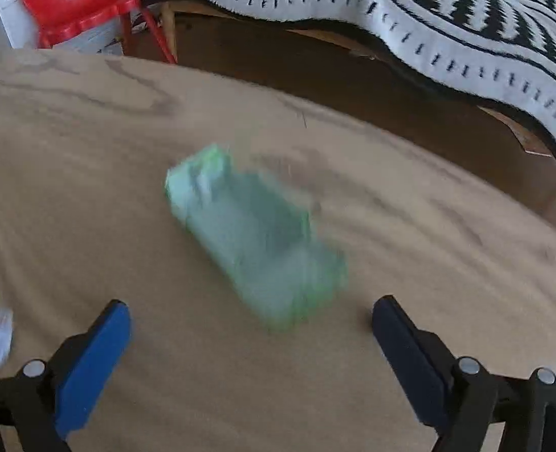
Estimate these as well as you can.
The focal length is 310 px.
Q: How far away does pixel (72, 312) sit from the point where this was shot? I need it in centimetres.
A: 11 centimetres
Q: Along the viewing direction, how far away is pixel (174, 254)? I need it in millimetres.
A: 125 millimetres
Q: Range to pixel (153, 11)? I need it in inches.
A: 29 inches
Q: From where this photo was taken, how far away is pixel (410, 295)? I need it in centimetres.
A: 12 centimetres
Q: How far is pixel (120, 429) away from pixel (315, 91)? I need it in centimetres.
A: 62 centimetres
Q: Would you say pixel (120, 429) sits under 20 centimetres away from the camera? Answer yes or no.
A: Yes
